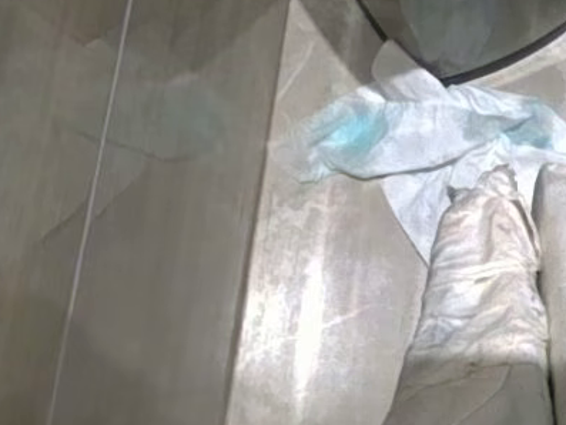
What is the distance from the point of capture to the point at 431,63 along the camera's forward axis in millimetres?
683

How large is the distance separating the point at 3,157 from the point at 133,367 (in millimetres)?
170

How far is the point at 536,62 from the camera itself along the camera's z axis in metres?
0.720

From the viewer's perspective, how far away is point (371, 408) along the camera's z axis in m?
0.655

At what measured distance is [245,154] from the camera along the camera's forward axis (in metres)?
0.676

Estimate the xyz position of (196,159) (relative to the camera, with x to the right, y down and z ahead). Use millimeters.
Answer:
(-48, -31, 573)

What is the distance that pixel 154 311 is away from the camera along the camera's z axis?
527 mm

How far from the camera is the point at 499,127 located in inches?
26.87

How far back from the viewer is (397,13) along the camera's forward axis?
650 millimetres

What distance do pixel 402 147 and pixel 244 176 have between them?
0.396ft

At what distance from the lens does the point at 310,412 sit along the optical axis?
661 mm

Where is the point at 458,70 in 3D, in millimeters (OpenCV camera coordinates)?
(135, -107, 695)

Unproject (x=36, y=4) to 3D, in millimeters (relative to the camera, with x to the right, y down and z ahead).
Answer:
(-91, -79, 382)

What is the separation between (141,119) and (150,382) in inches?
5.66

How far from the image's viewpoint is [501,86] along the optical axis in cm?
70.7

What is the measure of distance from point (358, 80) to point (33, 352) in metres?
0.408
